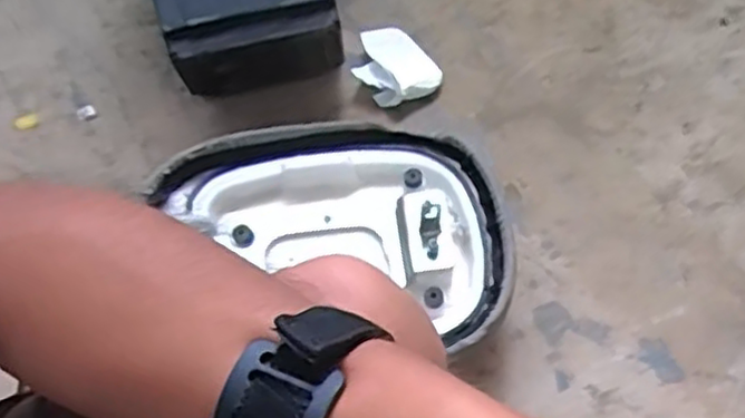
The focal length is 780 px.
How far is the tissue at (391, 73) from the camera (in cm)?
95.0
